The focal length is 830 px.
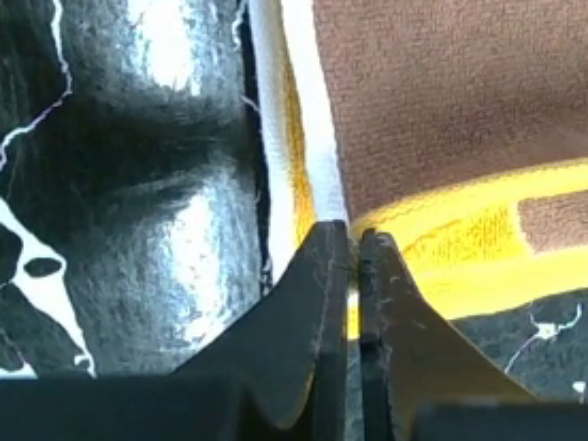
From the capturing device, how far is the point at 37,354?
0.188 m

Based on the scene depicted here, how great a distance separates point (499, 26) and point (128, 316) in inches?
4.41

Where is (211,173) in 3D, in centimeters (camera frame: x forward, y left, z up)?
(18.9, 1.8, 1.1)

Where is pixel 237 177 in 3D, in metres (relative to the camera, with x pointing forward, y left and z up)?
(0.191, 0.013, 0.010)

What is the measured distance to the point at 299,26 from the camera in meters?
0.180

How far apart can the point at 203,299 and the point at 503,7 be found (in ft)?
0.333

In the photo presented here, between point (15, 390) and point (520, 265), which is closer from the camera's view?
point (15, 390)

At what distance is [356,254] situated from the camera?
0.132m

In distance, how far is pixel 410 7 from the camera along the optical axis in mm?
191

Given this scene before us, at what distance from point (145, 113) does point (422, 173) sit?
0.223ft

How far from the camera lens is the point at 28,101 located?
17.1 cm

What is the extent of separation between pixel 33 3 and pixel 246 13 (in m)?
0.043

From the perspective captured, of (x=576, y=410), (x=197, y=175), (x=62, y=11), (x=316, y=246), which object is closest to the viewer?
(x=576, y=410)

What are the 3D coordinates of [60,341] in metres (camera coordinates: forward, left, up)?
(0.189, 0.051, -0.026)

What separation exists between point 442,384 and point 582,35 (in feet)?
0.510

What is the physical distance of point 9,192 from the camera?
17.5cm

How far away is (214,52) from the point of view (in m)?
0.180

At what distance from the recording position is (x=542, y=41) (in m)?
0.205

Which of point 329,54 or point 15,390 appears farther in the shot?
point 329,54

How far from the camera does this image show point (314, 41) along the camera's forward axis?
0.596ft

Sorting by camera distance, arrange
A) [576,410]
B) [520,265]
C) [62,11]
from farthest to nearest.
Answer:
[520,265], [62,11], [576,410]

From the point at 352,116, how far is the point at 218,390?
0.522 ft

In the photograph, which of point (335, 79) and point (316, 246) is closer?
point (316, 246)
